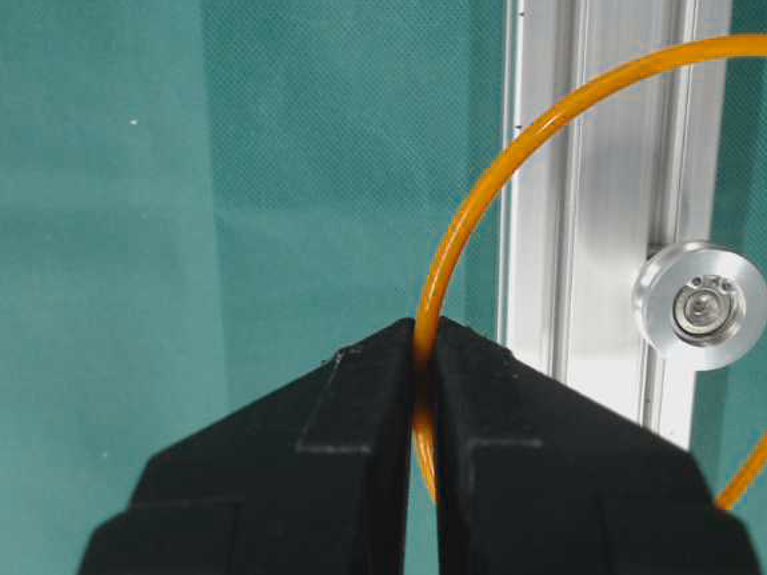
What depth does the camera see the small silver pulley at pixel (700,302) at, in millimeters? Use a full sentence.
The range from the camera to the small silver pulley at pixel (700,302) is 225 mm.
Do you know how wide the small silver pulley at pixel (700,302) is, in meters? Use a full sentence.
From the image, the width of the small silver pulley at pixel (700,302) is estimated at 0.034 m.
